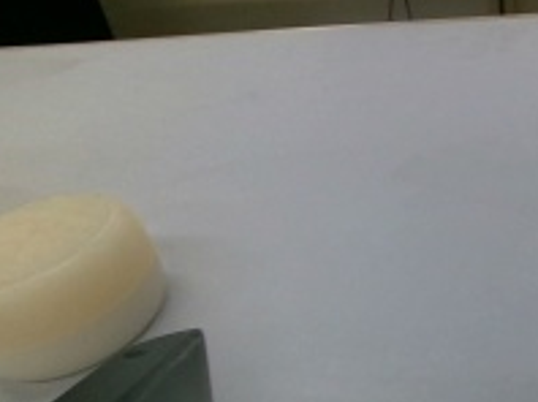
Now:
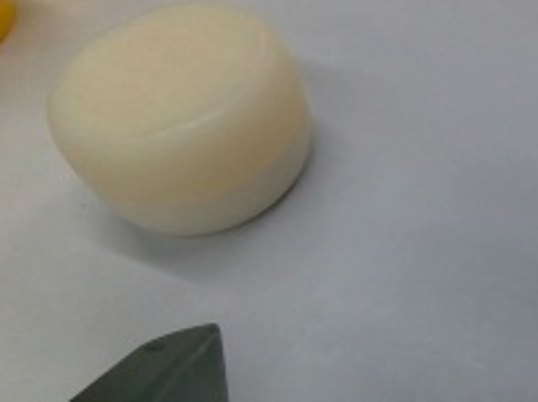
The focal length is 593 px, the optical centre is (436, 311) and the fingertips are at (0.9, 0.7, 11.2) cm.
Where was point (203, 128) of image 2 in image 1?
[62, 273]
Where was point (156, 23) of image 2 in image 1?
[20, 212]
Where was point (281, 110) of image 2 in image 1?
[132, 255]
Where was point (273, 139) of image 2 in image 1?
[127, 278]
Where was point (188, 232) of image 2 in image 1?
[54, 374]
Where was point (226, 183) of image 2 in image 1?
[87, 317]
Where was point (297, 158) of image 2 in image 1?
[153, 301]
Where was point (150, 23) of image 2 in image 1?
[15, 213]
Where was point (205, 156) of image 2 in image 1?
[65, 294]
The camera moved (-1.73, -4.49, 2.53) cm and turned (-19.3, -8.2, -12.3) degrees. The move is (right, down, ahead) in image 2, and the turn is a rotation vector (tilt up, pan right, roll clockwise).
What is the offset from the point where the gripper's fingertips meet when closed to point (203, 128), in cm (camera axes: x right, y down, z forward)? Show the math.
Match in image 1: (62, 273)
Lens distortion: small
With the camera's turn undone = (62, 273) rotated by (19.3, 8.2, 12.3) degrees = (179, -3)
Disparity in y = -3 - 128 = -131 px
Pixels from centre = -3 - 311 = -314 px
Depth = (focal length * move down - pixels from centre * move ahead) / disparity = (593 * (-4.49) - (-314) * 2.53) / (-131) = (-2662.57 - (-794.42)) / (-131) = -1868.15 / (-131) = 14.3 cm
Right of the camera = (x - centre x) * depth / focal length = (203 - 436) * 14.3 / 593 = -5.6 cm
Down from the camera = (y - centre y) * depth / focal length = (128 - 311) * 14.3 / 593 = -4.4 cm
From the fingertips = (right, down, depth) - fingertips = (-5.6, -4.4, 14.3) - (0.9, 0.7, 11.2) = (-6.5, -5.1, 3.1) cm
Would closing now pinch that exact spot? no
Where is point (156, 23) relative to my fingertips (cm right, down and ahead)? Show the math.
Match in image 1: (20, 212)
Lens distortion: small
With the camera's turn undone = (20, 212) rotated by (19.3, 8.2, 12.3) degrees = (140, -81)
Disparity in y = -81 - 23 = -104 px
Pixels from centre = -81 - 311 = -392 px
Depth = (focal length * move down - pixels from centre * move ahead) / disparity = (593 * (-4.49) - (-392) * 2.53) / (-104) = (-2662.57 - (-991.76)) / (-104) = -1670.81 / (-104) = 16.1 cm
Right of the camera = (x - centre x) * depth / focal length = (156 - 436) * 16.1 / 593 = -7.6 cm
Down from the camera = (y - centre y) * depth / focal length = (23 - 311) * 16.1 / 593 = -7.8 cm
From the fingertips = (right, down, depth) - fingertips = (-7.6, -7.8, 16.1) - (0.9, 0.7, 11.2) = (-8.5, -8.5, 4.9) cm
Would closing now pinch that exact spot? no
